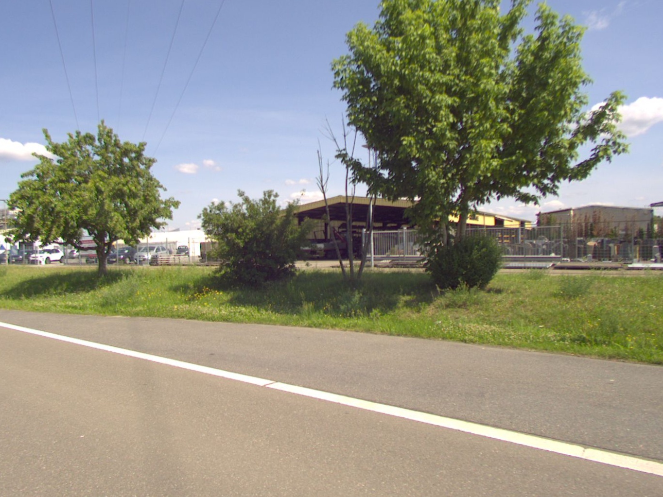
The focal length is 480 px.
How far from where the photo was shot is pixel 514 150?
10743 mm

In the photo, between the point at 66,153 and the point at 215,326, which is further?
the point at 66,153

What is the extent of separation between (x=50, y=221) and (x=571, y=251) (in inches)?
1121

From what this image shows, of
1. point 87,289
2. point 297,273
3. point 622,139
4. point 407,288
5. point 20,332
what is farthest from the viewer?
point 87,289

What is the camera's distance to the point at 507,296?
36.4ft

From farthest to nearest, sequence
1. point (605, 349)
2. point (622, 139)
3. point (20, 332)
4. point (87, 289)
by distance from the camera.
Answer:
point (87, 289) → point (622, 139) → point (20, 332) → point (605, 349)

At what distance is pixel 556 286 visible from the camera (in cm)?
1208

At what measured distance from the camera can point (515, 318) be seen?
9664mm

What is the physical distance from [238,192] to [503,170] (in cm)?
640

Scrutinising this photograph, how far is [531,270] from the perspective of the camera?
13921mm

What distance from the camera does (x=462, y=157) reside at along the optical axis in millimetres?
10821

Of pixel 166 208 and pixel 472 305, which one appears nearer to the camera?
pixel 472 305

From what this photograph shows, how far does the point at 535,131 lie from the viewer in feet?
35.9

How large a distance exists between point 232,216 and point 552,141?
8.24 m

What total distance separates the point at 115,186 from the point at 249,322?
8.28m

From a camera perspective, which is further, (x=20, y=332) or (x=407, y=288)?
(x=407, y=288)

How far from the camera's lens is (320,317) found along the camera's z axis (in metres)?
10.7

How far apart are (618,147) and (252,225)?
8573 millimetres

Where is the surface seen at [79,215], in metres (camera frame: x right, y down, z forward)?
(-9.27, -1.19, 16.98)

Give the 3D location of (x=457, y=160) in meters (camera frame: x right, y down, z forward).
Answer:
(2.73, -1.88, 11.05)

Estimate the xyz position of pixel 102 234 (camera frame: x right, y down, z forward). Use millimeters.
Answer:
(-8204, -487, 16623)

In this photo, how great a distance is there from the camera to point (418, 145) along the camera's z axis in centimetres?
990

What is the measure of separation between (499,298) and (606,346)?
3.43m
